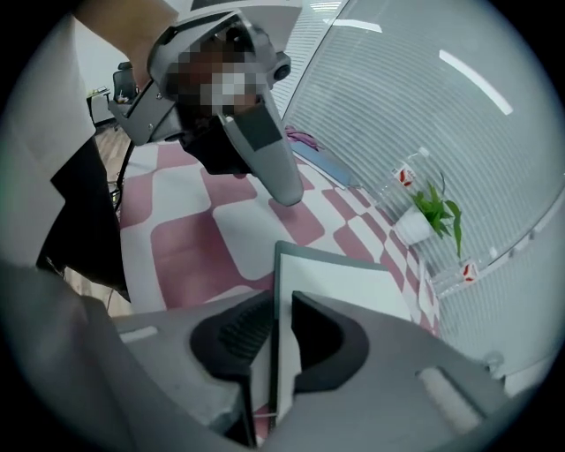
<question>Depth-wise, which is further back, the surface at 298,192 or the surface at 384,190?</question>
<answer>The surface at 384,190, by depth.</answer>
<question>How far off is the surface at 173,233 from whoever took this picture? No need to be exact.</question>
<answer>Its depth is about 106mm.</answer>
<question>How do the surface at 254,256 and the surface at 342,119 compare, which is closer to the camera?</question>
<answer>The surface at 254,256 sits closer.</answer>
